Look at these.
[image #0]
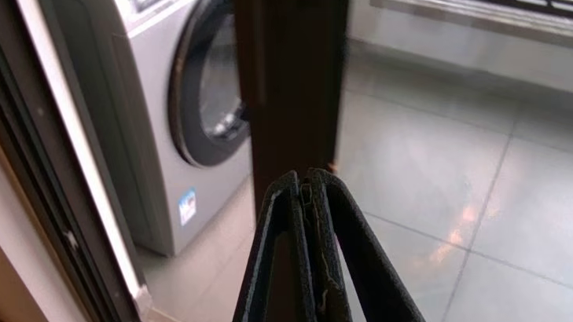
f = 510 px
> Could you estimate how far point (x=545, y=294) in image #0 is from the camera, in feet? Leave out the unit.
4.5
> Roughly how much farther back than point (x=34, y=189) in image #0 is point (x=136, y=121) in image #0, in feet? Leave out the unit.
0.8
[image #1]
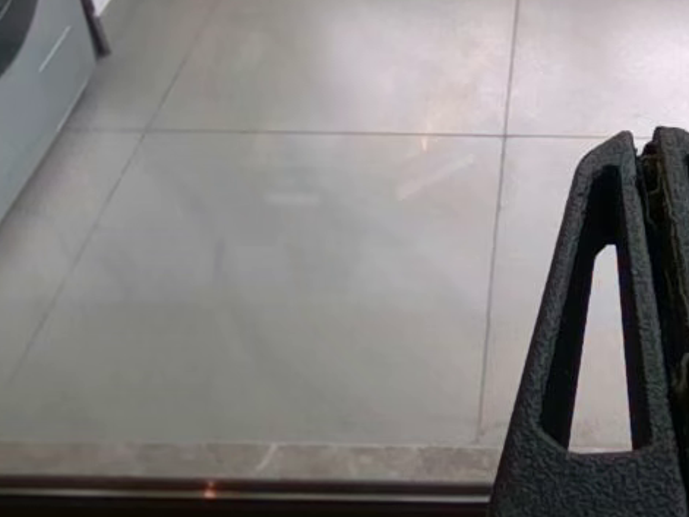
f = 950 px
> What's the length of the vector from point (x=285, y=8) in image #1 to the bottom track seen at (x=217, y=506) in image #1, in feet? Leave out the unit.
3.5
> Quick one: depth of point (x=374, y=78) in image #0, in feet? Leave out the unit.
6.8
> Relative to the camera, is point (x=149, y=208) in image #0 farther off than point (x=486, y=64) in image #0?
no
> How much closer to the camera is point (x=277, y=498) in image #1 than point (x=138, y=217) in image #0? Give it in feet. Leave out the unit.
0.9
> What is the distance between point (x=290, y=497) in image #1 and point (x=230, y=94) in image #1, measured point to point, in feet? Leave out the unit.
2.7
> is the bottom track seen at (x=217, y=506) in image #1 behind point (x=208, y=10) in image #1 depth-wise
no
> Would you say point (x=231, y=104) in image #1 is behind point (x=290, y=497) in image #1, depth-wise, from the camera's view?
yes
